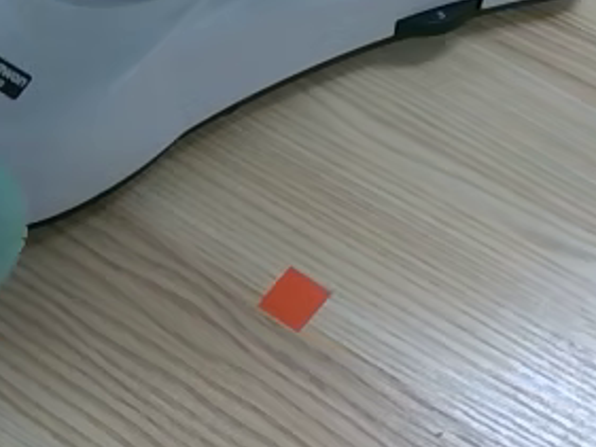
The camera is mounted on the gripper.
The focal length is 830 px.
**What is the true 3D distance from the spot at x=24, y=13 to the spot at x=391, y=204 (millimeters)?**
Just about 149 mm.

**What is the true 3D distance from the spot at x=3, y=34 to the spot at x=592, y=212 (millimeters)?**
Just about 229 mm.

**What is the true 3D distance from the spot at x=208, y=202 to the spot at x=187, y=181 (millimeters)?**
Just about 13 mm.

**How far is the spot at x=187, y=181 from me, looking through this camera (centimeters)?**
The spot at x=187, y=181 sits about 33.3 cm away.

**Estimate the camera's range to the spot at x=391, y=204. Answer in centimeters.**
Somewhere near 32.8 cm.

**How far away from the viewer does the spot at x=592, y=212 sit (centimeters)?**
I'd estimate 32.5 cm.

